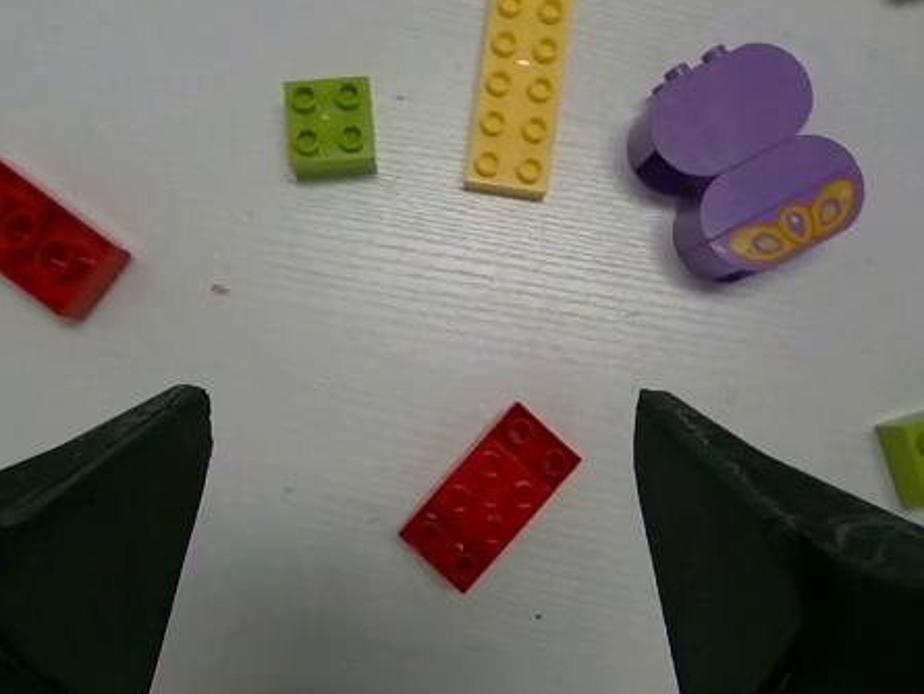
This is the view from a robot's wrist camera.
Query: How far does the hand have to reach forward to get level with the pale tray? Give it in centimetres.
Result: not in frame
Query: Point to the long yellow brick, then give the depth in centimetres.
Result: (522,71), 31.4 centimeters
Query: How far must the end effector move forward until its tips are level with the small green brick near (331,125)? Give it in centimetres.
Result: 16.0 centimeters
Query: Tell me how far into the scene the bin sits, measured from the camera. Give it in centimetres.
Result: not in the image
